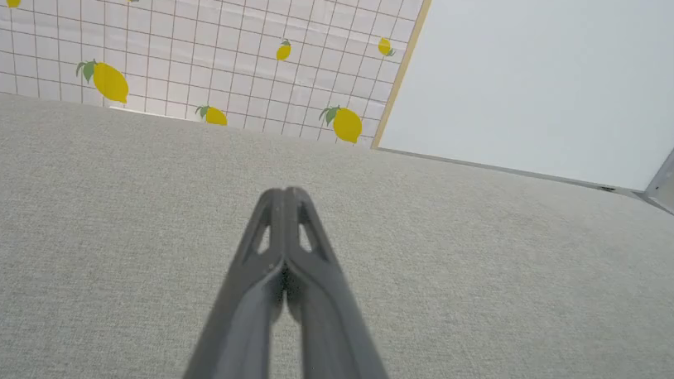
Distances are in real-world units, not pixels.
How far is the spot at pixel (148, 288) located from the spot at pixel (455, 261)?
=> 24.9 cm
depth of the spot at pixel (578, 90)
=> 130.9 cm
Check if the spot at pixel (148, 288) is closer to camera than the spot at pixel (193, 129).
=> yes
